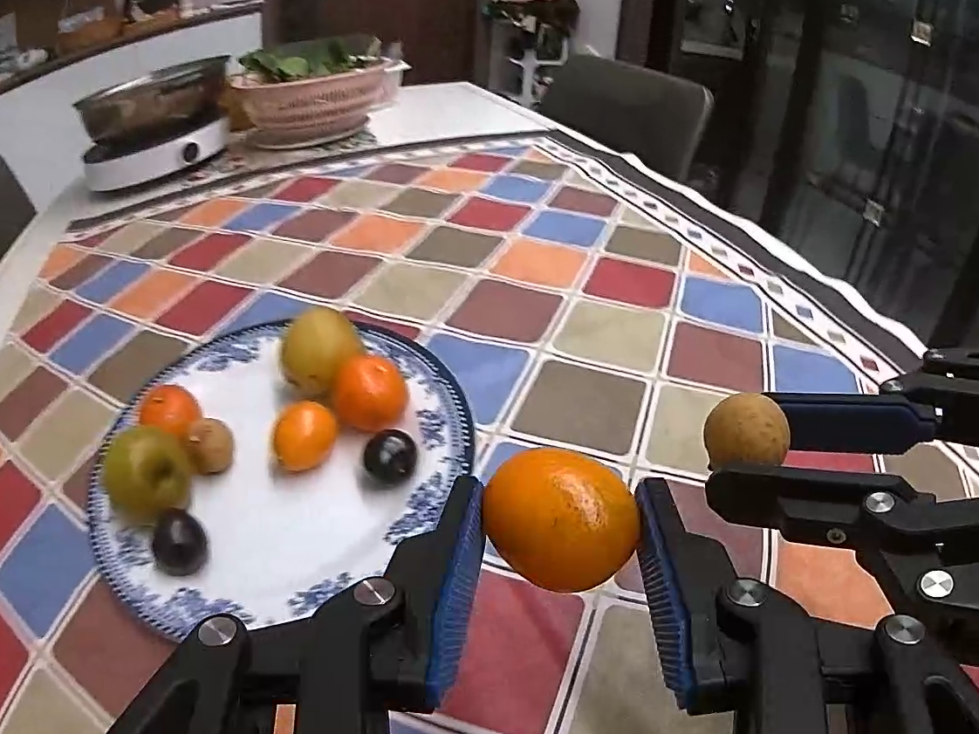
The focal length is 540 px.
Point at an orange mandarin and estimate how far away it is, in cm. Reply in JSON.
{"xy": [562, 519], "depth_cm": 10.6}
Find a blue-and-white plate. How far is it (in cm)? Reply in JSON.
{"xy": [287, 585], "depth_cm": 18.8}
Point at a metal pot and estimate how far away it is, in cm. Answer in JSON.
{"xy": [156, 122], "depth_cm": 51.4}
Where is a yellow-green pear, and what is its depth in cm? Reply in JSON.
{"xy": [318, 351], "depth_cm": 25.8}
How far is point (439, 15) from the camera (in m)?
1.98
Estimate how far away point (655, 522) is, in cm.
10.5
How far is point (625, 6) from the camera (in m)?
1.60
